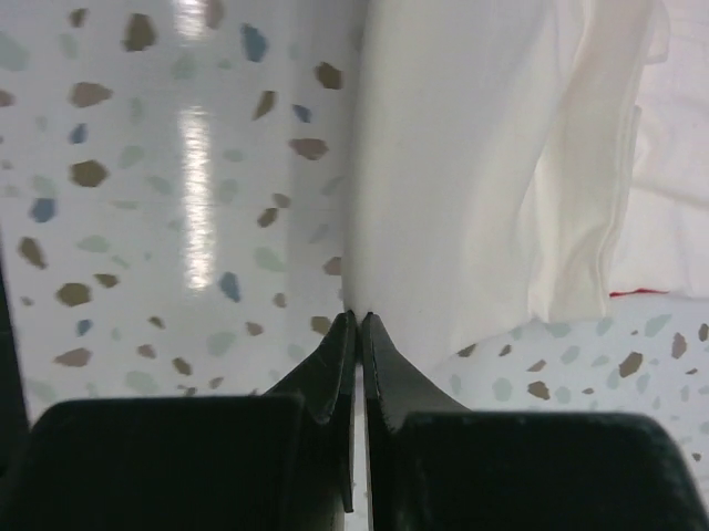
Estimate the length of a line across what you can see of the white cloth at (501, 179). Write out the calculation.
Real span ≈ 16.1 cm
Edge pixels: (353, 166), (626, 191)
Apparent span = sqrt((626 - 353)^2 + (191 - 166)^2) = 274 px
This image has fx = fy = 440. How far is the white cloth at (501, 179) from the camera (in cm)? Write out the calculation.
Distance = focal length * real span / apparent span = 440 * 16.1 / 274 = 25.9 cm
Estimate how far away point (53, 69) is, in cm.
21.8
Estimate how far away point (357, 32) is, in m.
0.232
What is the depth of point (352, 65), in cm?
23.6
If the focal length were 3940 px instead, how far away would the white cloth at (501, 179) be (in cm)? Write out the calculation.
Distance = focal length * real span / apparent span = 3940 * 16.1 / 274 = 231.5 cm
